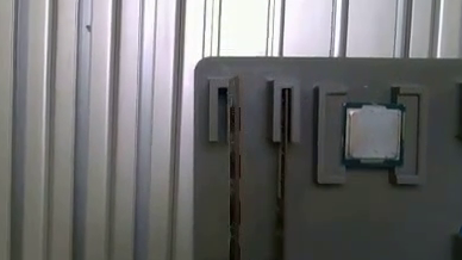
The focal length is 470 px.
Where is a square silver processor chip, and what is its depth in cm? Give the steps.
Pixel: (372, 125)
Endpoints: (372, 164), (374, 103)
Size in the image = √((374 - 372)² + (164 - 103)²) = 61 px
True size ≈ 3.5 cm
Distance from the camera = focal length · true size / size in the image = 470 · 3.5 / 61 = 27.0 cm
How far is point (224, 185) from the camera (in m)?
0.287
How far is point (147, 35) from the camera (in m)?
0.290
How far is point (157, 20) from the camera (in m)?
0.289
